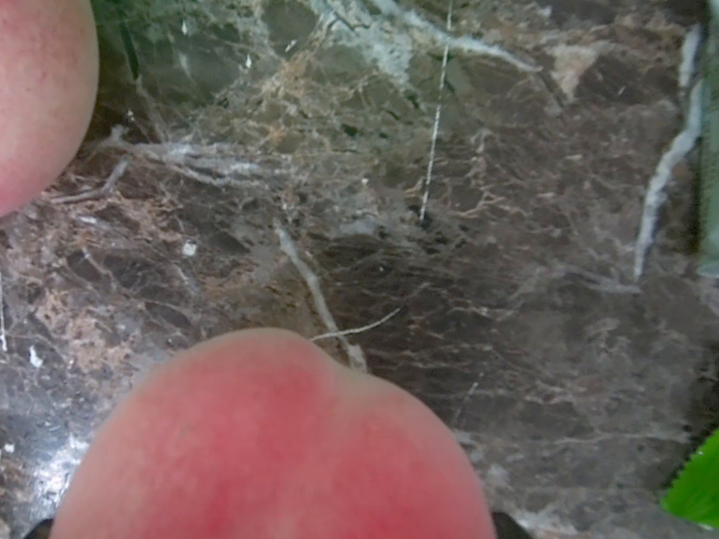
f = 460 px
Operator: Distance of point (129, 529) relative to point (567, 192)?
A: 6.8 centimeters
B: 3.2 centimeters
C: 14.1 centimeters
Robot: C: 14.1 centimeters
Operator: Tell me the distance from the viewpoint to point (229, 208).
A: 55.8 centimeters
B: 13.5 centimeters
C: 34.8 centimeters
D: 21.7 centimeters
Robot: B: 13.5 centimeters
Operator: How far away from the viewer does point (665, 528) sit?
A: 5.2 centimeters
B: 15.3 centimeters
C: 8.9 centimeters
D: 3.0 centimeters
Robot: B: 15.3 centimeters
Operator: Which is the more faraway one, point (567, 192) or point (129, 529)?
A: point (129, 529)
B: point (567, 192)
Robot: B: point (567, 192)
